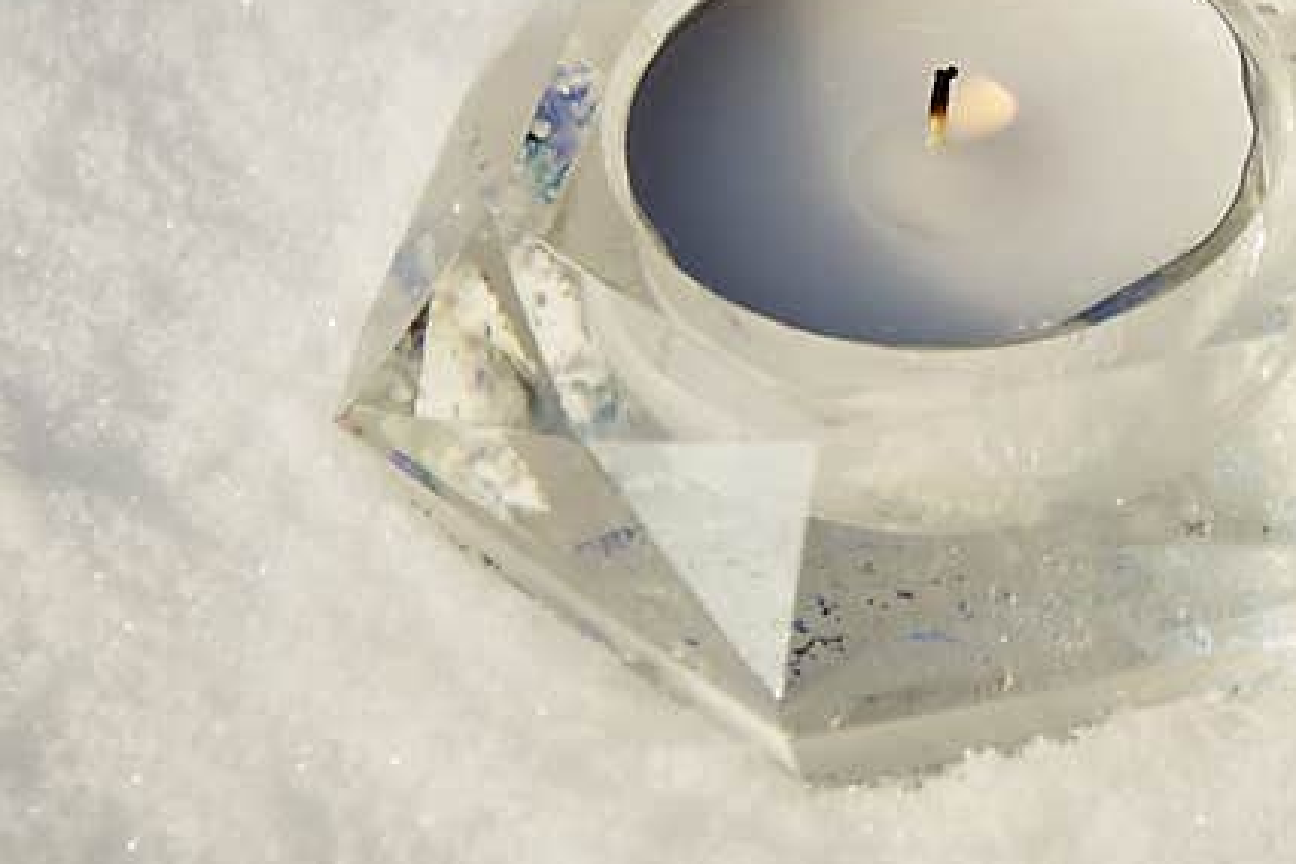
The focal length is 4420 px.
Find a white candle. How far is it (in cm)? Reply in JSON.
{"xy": [972, 177], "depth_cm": 26.7}
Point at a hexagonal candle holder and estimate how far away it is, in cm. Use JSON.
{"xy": [953, 305], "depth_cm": 26.1}
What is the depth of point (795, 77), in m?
0.274
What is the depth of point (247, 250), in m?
0.306
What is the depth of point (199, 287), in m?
0.304
